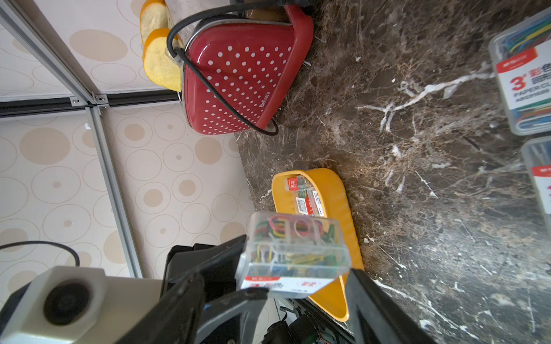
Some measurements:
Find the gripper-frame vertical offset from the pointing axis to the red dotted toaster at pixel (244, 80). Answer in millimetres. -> up 72
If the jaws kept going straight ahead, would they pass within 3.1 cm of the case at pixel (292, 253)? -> Yes.
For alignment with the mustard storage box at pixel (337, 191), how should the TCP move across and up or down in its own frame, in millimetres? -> right 97, down 75
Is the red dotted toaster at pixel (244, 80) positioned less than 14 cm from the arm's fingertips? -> No.
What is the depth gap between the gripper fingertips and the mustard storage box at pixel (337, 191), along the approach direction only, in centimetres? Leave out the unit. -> 19.8
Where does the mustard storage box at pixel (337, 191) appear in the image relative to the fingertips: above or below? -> Above.
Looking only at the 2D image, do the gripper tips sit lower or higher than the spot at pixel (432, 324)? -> Higher.
